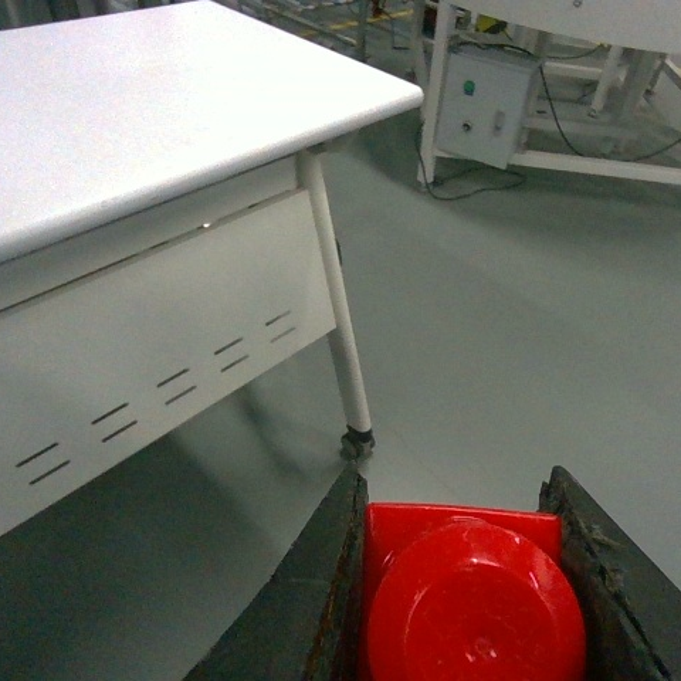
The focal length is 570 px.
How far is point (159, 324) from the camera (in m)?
0.74
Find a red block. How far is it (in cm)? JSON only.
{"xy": [466, 593], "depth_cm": 7.0}
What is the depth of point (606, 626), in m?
0.07
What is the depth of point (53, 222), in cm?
48.2
